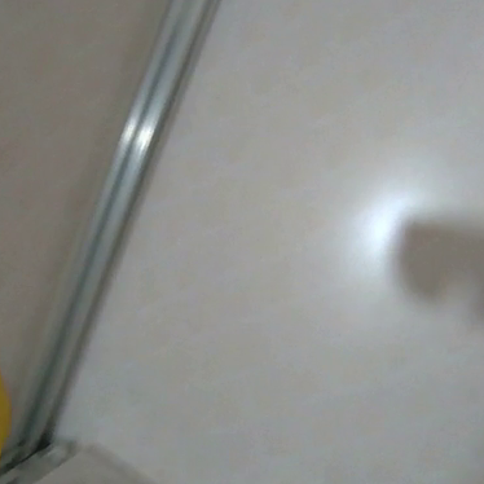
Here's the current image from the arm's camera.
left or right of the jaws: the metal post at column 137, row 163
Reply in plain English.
Measured against the claw, the metal post at column 137, row 163 lies left.

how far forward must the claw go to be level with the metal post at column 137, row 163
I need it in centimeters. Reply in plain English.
Depth-wise, along the approach, the metal post at column 137, row 163 lies in front of the fingers by 41.3 cm.

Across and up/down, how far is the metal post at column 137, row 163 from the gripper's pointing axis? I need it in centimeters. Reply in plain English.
The alignment correction needed for the metal post at column 137, row 163 in the end effector's frame is 13.0 cm left and 11.4 cm down.

